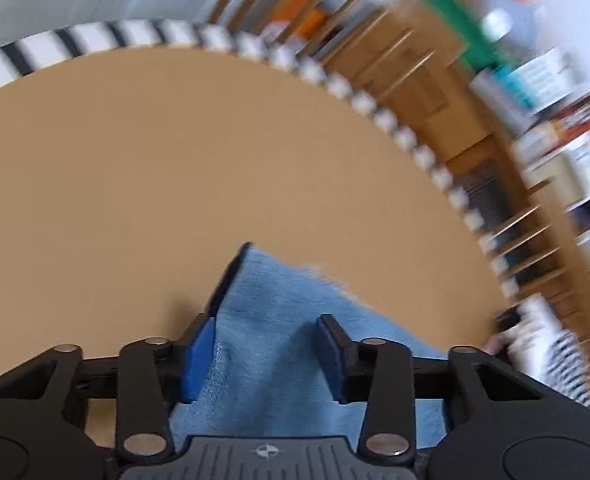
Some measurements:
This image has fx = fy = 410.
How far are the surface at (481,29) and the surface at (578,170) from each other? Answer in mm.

404

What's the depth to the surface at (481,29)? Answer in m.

0.825

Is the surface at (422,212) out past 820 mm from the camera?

nope

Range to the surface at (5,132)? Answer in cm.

19.0

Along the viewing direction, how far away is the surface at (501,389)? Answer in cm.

8.1

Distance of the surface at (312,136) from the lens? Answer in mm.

410

